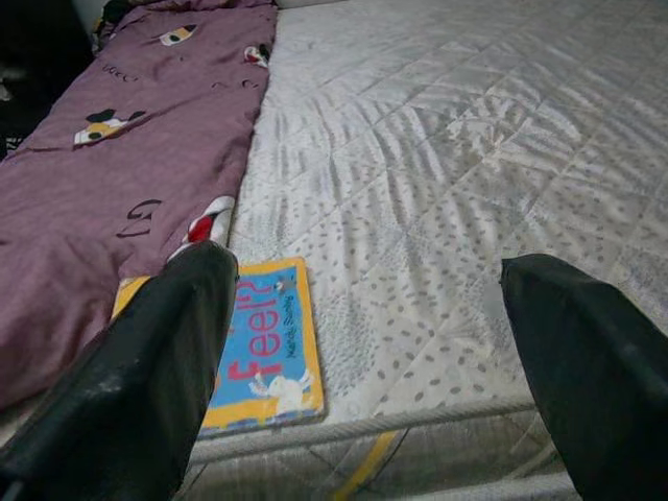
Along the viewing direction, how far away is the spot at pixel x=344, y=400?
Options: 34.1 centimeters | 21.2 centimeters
34.1 centimeters
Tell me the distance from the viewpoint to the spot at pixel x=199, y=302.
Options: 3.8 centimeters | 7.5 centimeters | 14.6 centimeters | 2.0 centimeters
7.5 centimeters
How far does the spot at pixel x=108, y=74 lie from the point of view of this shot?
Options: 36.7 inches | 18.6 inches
36.7 inches
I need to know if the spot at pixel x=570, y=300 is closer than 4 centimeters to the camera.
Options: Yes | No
No
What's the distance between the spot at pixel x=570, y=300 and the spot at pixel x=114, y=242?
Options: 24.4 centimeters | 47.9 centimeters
47.9 centimeters
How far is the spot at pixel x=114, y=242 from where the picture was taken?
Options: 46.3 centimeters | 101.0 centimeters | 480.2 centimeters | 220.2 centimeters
46.3 centimeters
